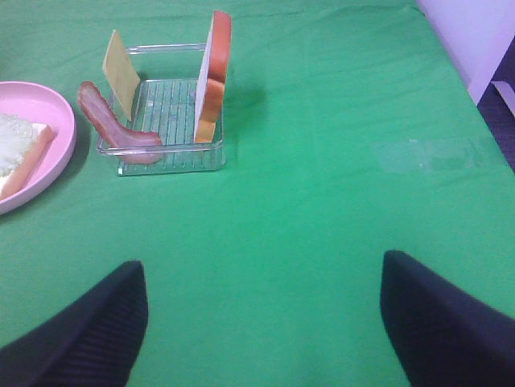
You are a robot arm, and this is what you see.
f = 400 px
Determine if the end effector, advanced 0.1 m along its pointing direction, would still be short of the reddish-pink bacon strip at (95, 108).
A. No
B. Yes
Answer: B
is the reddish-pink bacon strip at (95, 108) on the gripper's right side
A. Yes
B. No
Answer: B
